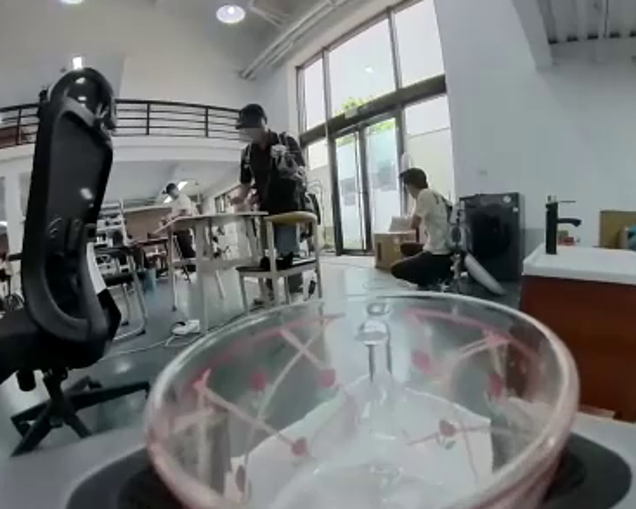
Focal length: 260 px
Operator: Is the surface at (558, 274) nearer to the point the photo was taken from than the surface at (343, 213)?
Robot: yep
Operator: Give an estimate of the distance between the surface at (343, 213) and the surface at (302, 59). Report lengths in metres.
Robot: approximately 3.80 meters
Operator: Find the distance between the surface at (222, 305) and the camera. Report lengths in metres.
Robot: approximately 2.40 meters
Operator: Does the gap between the lens and the surface at (302, 59) exceed 3.7 meters?
Robot: yep
Operator: Is the surface at (156, 295) nearer to the point the photo was taken from than the surface at (361, 253)?
Robot: yep
Operator: Depth reading at the surface at (534, 239) in metres?
Robot: approximately 2.42 meters
